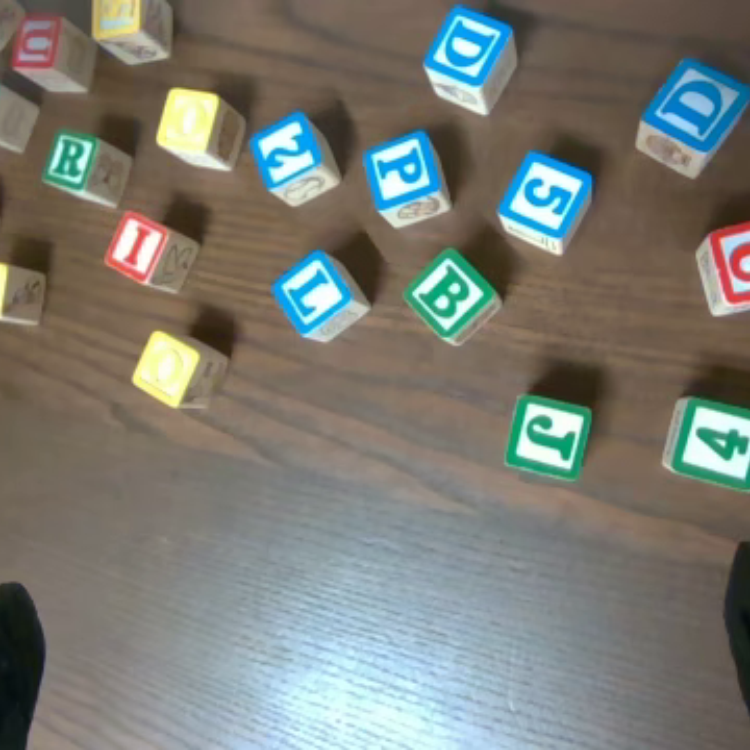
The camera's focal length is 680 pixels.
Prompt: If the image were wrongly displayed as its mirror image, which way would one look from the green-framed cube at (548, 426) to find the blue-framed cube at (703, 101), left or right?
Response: Left.

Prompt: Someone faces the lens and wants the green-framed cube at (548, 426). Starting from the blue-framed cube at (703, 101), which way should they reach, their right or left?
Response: Right.

